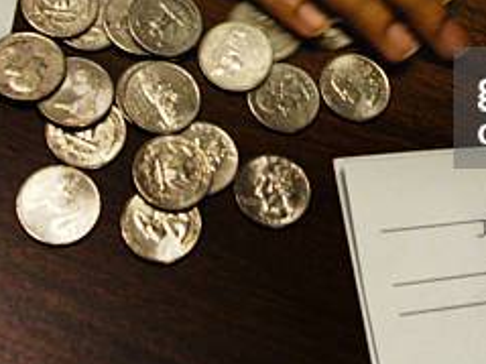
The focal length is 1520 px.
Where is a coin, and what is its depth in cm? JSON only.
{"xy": [57, 204], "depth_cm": 44.1}
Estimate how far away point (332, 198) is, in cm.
46.2
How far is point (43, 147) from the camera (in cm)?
44.9
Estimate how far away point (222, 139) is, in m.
0.464
